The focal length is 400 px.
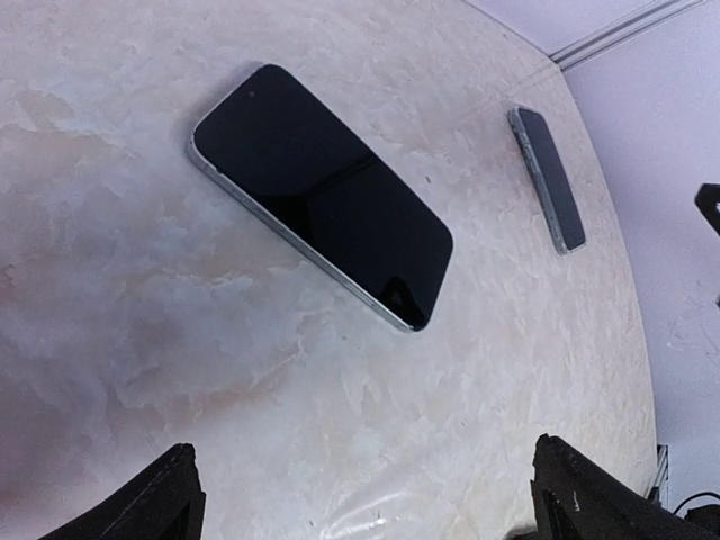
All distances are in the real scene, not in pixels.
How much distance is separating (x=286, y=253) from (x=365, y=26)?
18.6 cm

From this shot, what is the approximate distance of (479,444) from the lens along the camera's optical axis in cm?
21.7

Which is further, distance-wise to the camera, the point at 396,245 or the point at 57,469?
the point at 396,245

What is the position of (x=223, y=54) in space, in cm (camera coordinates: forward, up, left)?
(17.1, 10.8, 6.9)

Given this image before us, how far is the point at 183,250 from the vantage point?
143mm

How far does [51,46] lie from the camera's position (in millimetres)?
117

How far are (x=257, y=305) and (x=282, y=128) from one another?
0.08 meters

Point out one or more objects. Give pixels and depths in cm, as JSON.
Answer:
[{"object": "glossy black phone", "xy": [321, 210], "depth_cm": 17.7}]

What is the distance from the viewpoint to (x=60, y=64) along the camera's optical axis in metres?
0.12

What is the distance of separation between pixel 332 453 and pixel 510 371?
146 millimetres

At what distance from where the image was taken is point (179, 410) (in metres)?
0.13

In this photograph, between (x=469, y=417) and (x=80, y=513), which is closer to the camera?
(x=80, y=513)

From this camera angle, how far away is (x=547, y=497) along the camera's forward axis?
0.08m

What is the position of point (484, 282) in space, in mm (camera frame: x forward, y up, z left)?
(253, -8, -81)

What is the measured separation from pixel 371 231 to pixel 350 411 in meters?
0.09

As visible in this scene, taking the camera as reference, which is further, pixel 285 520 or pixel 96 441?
pixel 285 520

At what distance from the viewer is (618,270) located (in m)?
0.46

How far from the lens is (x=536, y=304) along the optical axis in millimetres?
291
